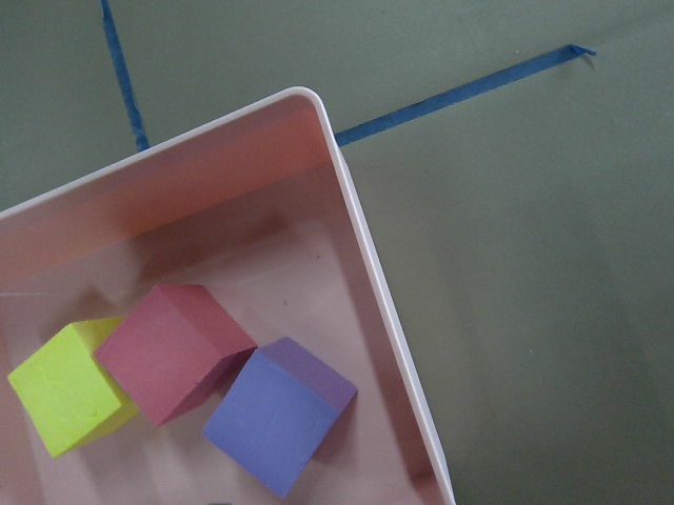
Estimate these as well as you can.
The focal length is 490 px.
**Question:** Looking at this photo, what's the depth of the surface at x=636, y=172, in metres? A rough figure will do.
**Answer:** 0.30 metres

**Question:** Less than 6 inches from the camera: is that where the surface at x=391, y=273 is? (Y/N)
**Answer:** N

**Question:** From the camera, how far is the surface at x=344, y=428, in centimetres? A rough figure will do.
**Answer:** 33 centimetres

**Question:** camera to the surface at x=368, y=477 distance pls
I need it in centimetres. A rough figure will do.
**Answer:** 33 centimetres

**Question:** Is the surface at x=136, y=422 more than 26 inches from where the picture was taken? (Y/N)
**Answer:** N

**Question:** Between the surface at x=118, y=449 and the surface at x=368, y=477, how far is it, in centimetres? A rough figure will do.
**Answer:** 19 centimetres

